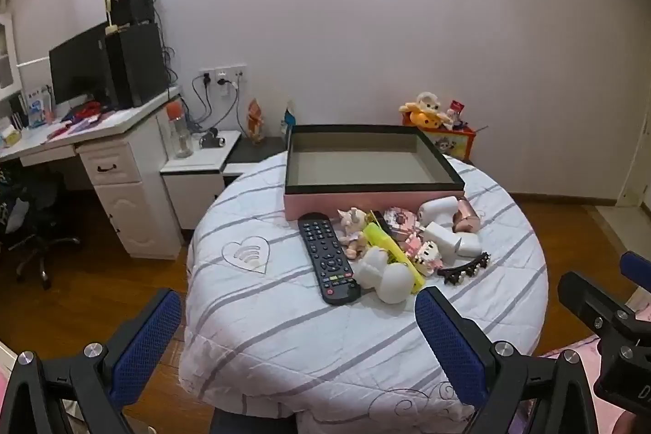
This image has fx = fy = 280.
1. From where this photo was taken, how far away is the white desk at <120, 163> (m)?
0.968 m.
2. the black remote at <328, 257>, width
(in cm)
4.3 cm.
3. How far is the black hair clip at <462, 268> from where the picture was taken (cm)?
31.4 cm.
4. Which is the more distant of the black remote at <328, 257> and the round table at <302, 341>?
The black remote.
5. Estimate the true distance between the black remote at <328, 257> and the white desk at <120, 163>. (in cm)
100.2 cm.
